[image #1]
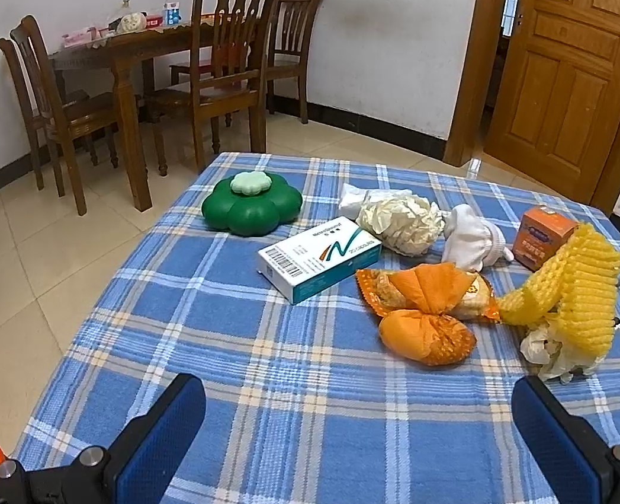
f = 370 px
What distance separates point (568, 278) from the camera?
0.184 m.
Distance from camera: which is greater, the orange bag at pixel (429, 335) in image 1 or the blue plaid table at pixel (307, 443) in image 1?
The orange bag, I'd say.
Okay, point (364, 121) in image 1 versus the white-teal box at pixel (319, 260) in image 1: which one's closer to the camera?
The white-teal box at pixel (319, 260) in image 1, it seems.
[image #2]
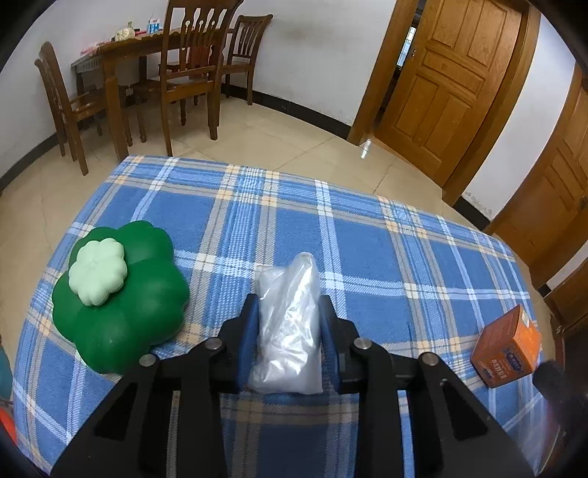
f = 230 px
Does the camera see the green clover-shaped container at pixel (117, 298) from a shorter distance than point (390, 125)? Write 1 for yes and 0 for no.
1
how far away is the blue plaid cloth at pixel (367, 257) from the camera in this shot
0.169 m or so.
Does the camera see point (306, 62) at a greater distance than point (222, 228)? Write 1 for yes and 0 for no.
1
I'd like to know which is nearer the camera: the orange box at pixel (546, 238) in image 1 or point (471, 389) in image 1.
The nearer one is point (471, 389) in image 1.
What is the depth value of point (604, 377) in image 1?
0.196 m, roughly.
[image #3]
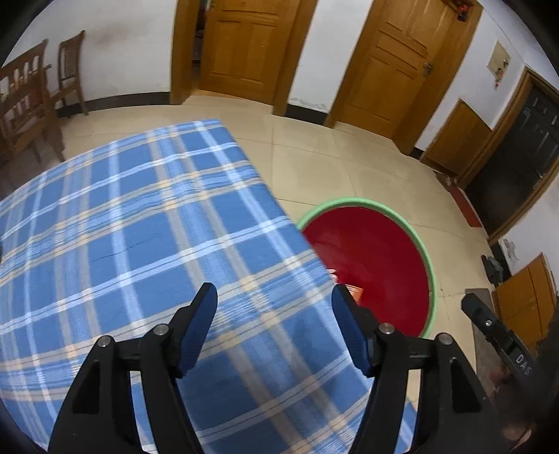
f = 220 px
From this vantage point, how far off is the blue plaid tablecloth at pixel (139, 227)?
Close to 0.191 m.
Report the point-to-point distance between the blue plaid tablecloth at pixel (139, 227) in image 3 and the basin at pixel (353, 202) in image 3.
Just about 0.286 m.
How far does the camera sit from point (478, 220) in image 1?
Its depth is about 0.273 m.
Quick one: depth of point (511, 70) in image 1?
Somewhere near 1.752 m.
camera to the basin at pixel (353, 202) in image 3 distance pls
Looks like 0.309 m.
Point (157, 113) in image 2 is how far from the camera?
The depth is 1.486 m.
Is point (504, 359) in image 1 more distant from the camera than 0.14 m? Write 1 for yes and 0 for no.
1
